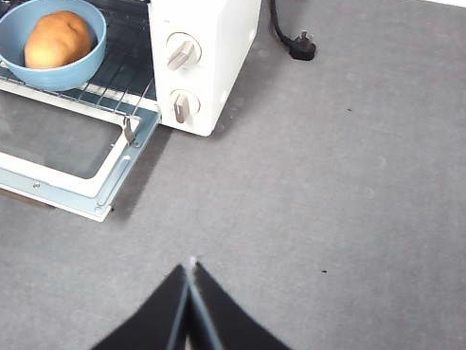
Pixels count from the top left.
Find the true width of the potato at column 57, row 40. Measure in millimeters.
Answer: about 68 mm
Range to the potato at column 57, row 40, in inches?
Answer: about 17.4 in
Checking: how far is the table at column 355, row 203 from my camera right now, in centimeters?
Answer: about 50.8 cm
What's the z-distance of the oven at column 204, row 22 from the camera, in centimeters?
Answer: about 39.2 cm
